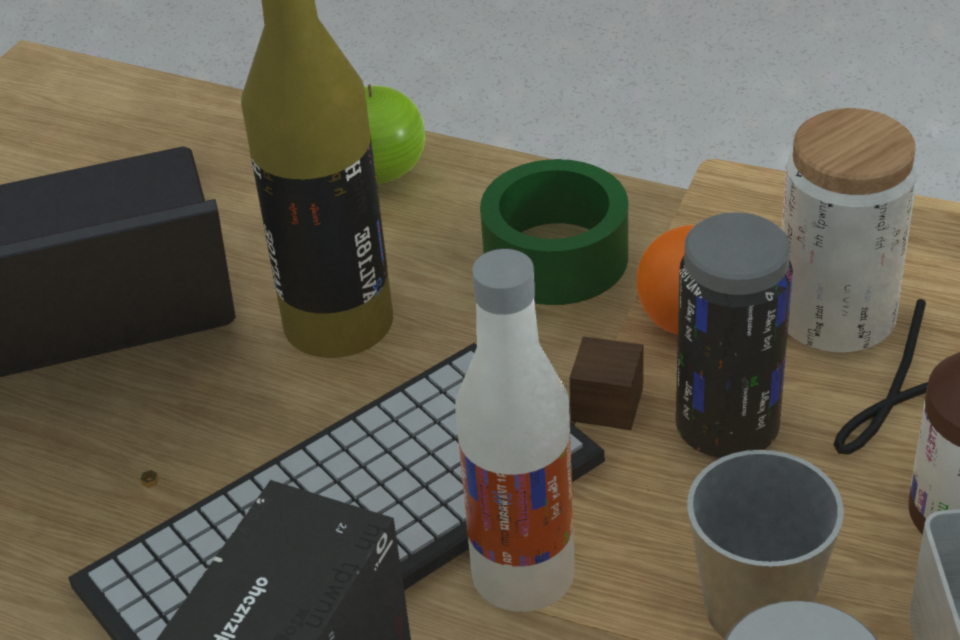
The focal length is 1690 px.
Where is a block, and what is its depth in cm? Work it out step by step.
Pixel: (606, 383)
Edges: (600, 425), (612, 340)
Apparent size = √((612 - 600)² + (425 - 340)²) = 86 px
Real size ≈ 5.4 cm
Distance = focal length · real size / apparent size = 1690 · 5.4 / 86 = 106.1 cm
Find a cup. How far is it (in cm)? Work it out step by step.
Pixel: (761, 526)
Edges: (695, 551), (841, 525)
Apparent size = √((841 - 695)² + (551 - 525)²) = 148 px
Real size ≈ 7.7 cm
Distance = focal length · real size / apparent size = 1690 · 7.7 / 148 = 87.9 cm
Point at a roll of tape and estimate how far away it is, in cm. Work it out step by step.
Pixel: (562, 203)
Edges: (482, 231), (628, 231)
Apparent size = 628 - 482 = 146 px
Real size ≈ 9.9 cm
Distance = focal length · real size / apparent size = 1690 · 9.9 / 146 = 114.6 cm
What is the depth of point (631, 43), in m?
2.518
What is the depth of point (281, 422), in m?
1.085
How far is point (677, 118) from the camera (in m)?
2.370
